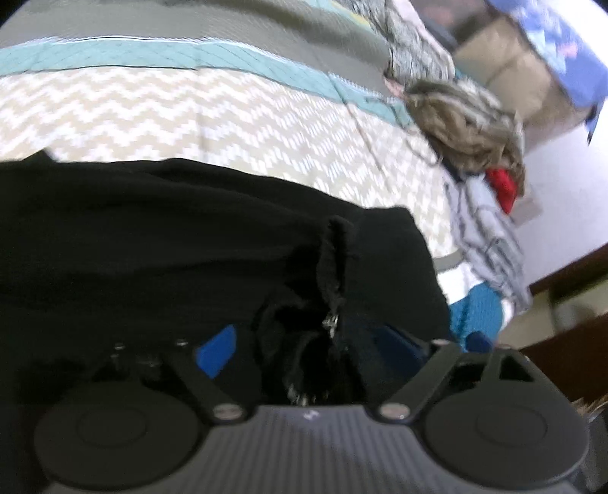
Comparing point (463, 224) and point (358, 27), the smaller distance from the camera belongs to point (463, 224).
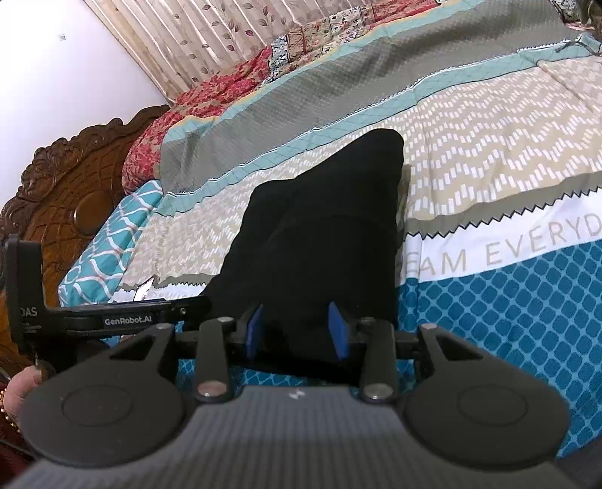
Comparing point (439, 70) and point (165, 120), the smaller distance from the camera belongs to point (439, 70).
